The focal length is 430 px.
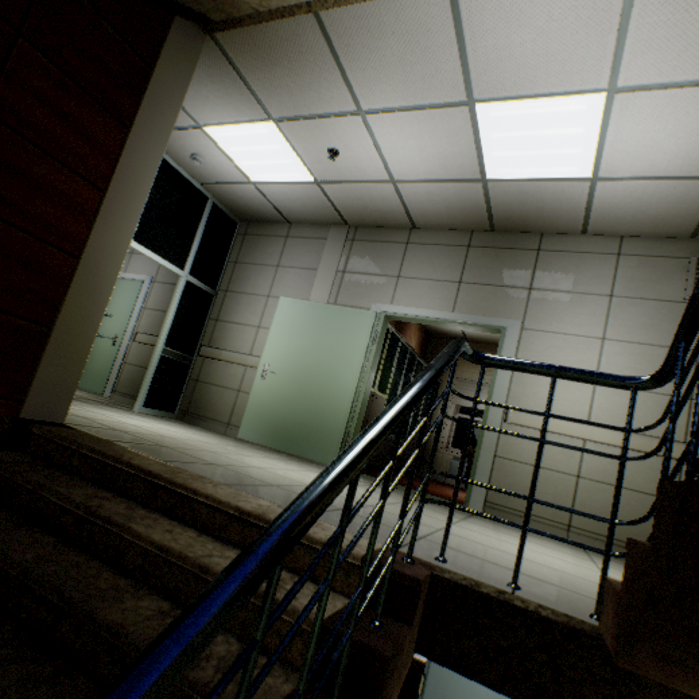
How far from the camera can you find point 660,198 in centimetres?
406

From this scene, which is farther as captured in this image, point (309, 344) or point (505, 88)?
point (309, 344)

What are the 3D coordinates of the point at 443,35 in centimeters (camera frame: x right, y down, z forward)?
(67, -220, 313)

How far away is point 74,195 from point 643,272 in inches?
205

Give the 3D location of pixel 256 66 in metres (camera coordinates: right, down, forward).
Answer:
(-0.81, -2.45, 3.87)

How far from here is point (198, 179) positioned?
241 inches

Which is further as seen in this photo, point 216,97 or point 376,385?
point 376,385

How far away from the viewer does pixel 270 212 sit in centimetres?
648

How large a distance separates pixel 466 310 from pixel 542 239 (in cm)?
119

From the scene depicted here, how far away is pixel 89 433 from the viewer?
2.87 metres

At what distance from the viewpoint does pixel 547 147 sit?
3848mm

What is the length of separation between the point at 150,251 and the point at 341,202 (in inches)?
101

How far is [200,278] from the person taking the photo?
652cm

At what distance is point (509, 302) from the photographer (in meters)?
5.04

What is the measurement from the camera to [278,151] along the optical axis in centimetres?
498

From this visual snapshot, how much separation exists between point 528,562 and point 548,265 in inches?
141

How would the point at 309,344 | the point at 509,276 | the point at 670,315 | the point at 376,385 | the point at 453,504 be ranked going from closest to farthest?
the point at 453,504, the point at 670,315, the point at 509,276, the point at 309,344, the point at 376,385

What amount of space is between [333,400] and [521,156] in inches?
130

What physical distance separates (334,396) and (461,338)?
366 cm

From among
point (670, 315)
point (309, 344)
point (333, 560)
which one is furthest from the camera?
point (309, 344)

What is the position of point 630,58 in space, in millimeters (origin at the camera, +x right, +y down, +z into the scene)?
(1861, -1915, 2926)

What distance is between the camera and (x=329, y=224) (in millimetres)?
6341

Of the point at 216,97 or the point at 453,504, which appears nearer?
the point at 453,504
